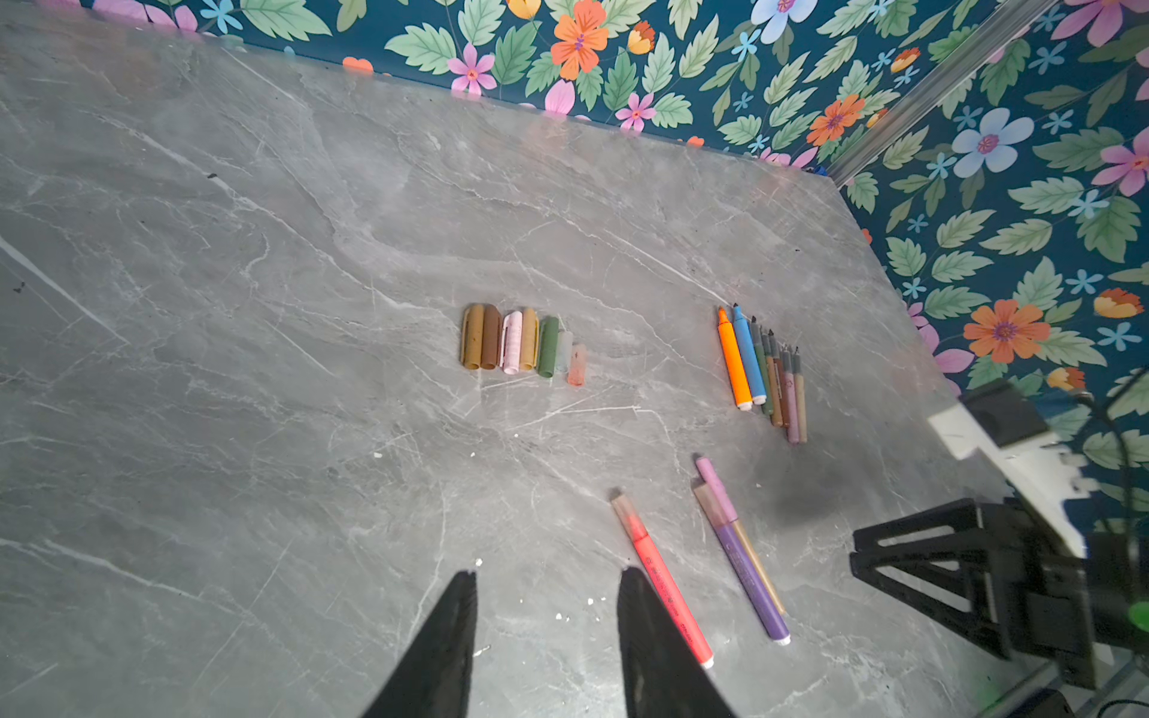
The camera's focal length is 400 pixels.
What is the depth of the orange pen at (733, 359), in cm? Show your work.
Real size ~ 12.0 cm
Edge pixels: (720, 308), (746, 411)
Apparent size = sqrt((746 - 720)**2 + (411 - 308)**2) = 106 px
Depth = focal length * real size / apparent size = 400 * 12.0 / 106 = 45.3 cm
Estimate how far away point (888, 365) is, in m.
0.58
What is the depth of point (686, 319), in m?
0.47
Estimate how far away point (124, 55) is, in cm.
35.8
